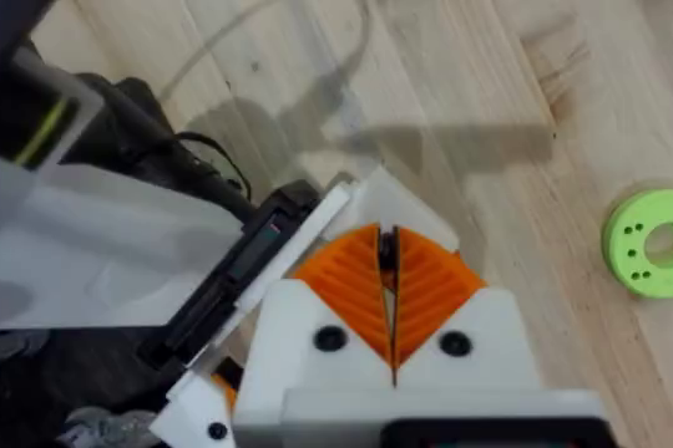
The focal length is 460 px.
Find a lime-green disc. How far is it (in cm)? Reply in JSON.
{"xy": [663, 274], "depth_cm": 36.3}
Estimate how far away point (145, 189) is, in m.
0.160
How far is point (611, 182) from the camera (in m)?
0.373
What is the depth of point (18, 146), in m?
0.100
